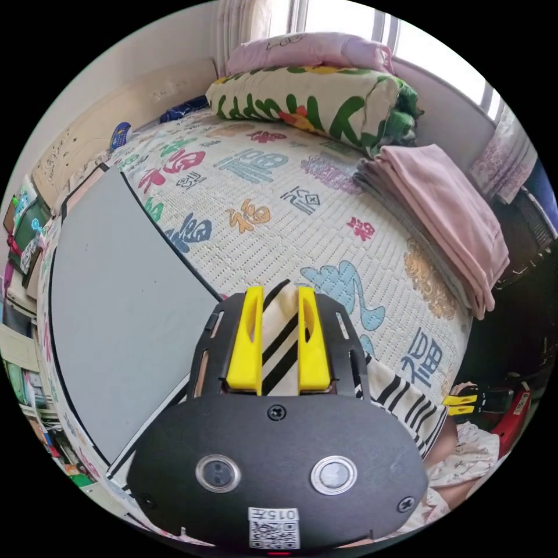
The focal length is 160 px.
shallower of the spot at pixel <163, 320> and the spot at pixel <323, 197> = spot at pixel <163, 320>
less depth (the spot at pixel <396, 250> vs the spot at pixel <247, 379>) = spot at pixel <247, 379>
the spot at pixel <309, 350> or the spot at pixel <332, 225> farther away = spot at pixel <332, 225>
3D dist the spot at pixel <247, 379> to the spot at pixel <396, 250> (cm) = 33
